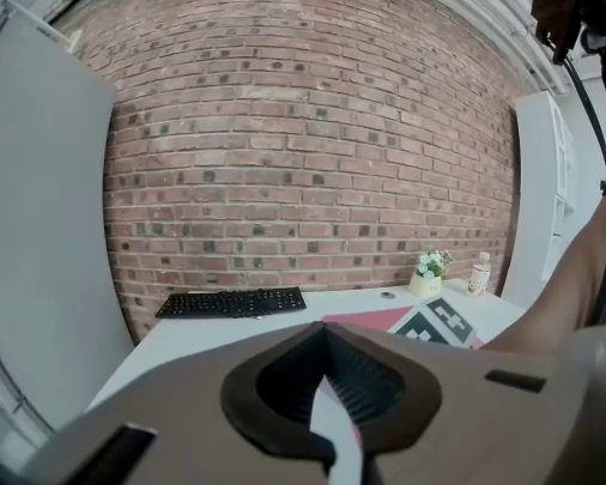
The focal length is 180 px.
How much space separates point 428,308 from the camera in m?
0.143

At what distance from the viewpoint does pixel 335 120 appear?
54.7cm

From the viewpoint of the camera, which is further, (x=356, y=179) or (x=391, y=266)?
(x=391, y=266)

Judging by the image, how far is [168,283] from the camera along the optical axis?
1.978 ft

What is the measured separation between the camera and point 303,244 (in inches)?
24.82

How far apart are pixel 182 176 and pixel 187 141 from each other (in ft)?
0.385

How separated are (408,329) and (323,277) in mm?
524

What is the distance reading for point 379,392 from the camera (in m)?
0.060

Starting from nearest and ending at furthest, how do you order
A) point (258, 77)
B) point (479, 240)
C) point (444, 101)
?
1. point (258, 77)
2. point (444, 101)
3. point (479, 240)

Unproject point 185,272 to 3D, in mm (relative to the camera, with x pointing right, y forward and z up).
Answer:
(-427, 603, -109)

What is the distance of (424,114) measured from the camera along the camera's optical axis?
1.851 feet

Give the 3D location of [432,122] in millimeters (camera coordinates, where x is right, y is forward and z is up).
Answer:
(552, 575, 525)

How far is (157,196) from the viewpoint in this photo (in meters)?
0.538

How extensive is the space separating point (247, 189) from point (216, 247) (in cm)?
22.1

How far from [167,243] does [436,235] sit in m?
1.092

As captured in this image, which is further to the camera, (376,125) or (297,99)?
(376,125)

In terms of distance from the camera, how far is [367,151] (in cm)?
58.2

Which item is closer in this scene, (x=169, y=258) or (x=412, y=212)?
(x=169, y=258)

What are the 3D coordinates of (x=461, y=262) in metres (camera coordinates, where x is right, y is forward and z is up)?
(0.838, 0.751, -0.116)

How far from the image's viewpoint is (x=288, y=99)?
1.689 feet

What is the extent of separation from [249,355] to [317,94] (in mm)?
723

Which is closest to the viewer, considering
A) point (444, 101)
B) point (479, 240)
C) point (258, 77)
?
point (258, 77)

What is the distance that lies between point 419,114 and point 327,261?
0.729 meters
